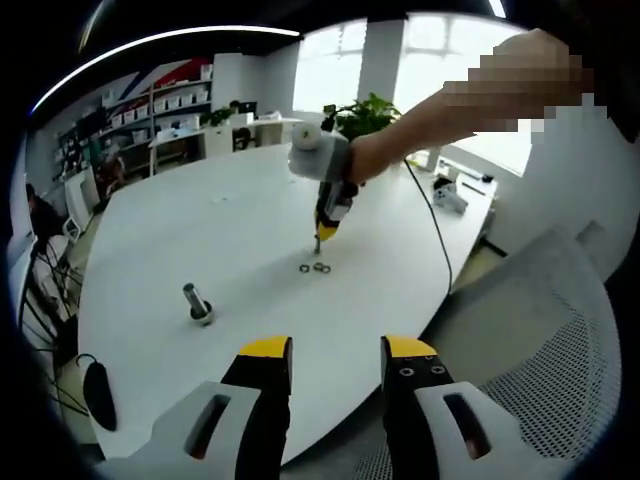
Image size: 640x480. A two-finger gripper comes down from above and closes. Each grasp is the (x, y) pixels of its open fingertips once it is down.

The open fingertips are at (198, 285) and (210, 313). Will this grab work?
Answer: Yes

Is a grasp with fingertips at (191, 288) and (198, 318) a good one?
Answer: Yes

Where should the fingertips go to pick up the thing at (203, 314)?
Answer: [[185, 307], [206, 296]]

